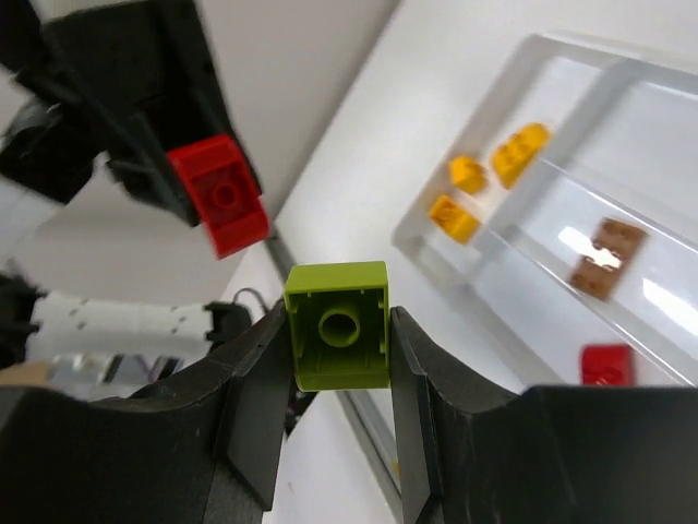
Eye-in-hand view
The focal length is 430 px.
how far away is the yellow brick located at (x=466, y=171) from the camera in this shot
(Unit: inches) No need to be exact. Approx. 18 in.
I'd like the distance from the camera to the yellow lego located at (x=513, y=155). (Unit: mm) Approx. 412 mm.
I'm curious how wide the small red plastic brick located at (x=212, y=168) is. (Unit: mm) Approx. 32 mm.
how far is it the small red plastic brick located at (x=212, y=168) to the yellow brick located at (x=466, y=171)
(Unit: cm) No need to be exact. Approx. 31 cm.
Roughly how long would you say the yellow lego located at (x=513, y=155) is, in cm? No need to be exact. Approx. 6 cm.
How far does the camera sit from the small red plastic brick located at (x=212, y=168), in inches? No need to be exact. Approx. 9 in.
